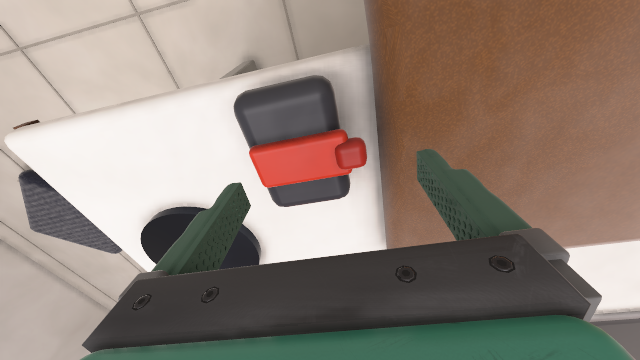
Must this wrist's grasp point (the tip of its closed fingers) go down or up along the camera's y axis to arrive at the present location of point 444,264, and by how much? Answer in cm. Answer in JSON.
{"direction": "down", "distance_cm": 1.9}

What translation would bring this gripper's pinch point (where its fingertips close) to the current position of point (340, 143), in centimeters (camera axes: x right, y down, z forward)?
(1.3, -3.1, 4.9)

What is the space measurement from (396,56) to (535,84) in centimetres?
11.4

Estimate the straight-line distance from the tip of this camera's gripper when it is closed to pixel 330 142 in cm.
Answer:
5.8

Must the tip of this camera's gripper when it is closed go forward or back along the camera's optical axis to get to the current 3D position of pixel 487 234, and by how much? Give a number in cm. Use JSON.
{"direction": "back", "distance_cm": 7.6}

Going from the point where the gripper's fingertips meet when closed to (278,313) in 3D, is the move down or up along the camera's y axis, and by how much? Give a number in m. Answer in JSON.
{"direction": "down", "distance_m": 0.030}

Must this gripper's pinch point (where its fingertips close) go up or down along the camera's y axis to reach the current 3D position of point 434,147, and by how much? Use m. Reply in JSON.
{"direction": "up", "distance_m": 0.031}

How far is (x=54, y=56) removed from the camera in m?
0.896

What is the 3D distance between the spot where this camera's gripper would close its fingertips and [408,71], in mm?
111

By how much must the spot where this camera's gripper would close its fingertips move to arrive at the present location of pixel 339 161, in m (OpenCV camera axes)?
(0.012, -0.017, 0.054)

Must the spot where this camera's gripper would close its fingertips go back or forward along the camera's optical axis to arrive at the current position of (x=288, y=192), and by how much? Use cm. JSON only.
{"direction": "forward", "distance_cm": 9.5}

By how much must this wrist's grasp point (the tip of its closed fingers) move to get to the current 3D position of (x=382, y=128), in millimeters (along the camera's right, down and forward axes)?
(54, -49, 71)

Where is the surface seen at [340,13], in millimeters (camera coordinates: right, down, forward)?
(70, -565, 805)

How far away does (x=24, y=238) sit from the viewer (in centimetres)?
152.6

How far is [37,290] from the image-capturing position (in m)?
1.670

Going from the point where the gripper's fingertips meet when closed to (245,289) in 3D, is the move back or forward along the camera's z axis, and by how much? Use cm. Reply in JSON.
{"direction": "back", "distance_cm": 9.1}

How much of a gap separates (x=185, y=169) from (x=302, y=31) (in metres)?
0.752

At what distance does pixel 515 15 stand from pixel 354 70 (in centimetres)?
12.0

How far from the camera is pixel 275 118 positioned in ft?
0.655

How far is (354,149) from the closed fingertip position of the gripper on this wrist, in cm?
5.8
